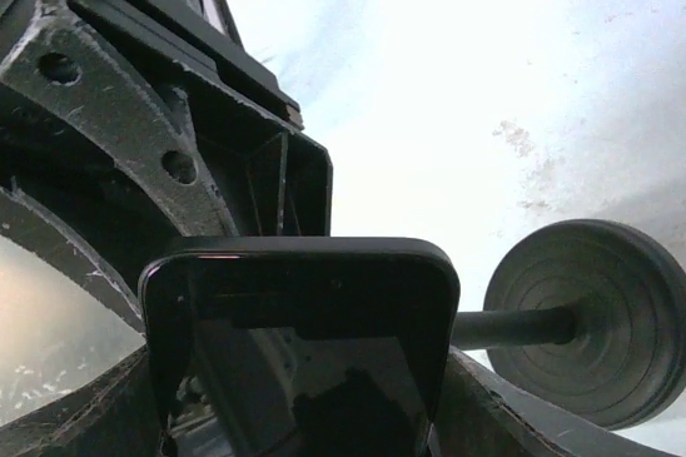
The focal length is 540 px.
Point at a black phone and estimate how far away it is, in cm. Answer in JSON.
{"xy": [298, 323], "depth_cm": 12.0}
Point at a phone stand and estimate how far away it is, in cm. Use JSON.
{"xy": [586, 327], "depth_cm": 26.8}
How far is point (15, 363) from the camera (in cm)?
50.3
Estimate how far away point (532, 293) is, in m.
0.29
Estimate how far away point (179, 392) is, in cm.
12.8
